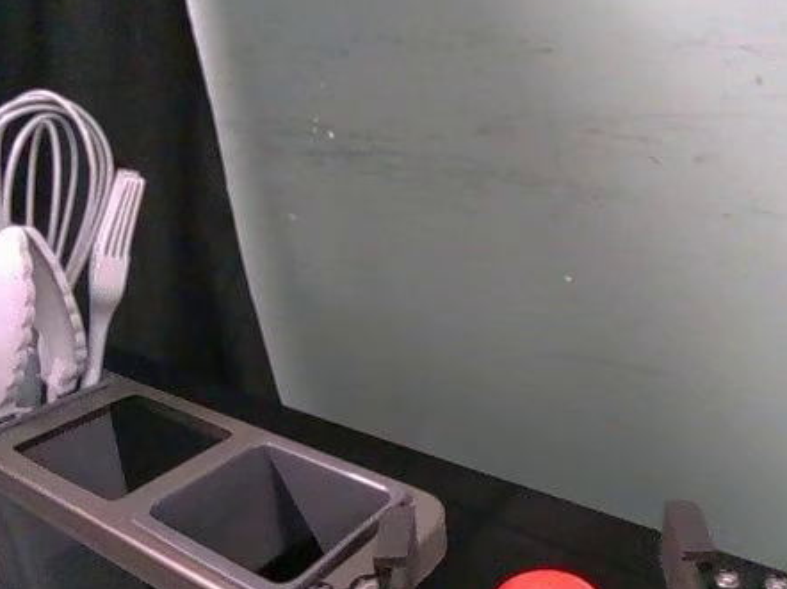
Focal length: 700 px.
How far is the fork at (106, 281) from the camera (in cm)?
27.6
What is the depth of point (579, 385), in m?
0.78
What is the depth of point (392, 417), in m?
0.96
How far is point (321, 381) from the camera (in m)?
1.01
